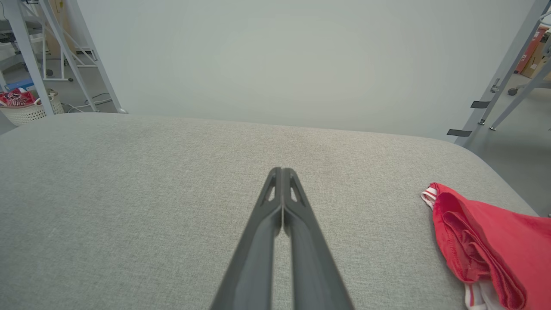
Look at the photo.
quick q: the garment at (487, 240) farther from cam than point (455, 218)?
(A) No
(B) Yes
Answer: A
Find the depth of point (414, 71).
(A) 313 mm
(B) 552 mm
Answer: B
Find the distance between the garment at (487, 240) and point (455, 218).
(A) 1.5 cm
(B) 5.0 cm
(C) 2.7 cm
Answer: B
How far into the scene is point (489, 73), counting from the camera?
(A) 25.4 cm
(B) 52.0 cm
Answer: B
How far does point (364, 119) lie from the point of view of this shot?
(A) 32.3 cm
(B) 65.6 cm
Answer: B
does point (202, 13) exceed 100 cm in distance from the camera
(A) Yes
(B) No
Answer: B
